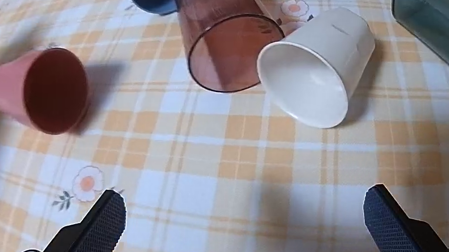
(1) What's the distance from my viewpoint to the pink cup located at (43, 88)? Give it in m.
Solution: 0.220m.
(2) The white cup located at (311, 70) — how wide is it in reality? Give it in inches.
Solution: I'd say 2.3in.
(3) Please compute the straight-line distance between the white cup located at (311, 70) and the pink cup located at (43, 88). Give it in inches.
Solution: About 8.5in, straight-line.
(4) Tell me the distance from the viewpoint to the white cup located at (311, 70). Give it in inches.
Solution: 8.4in, roughly.
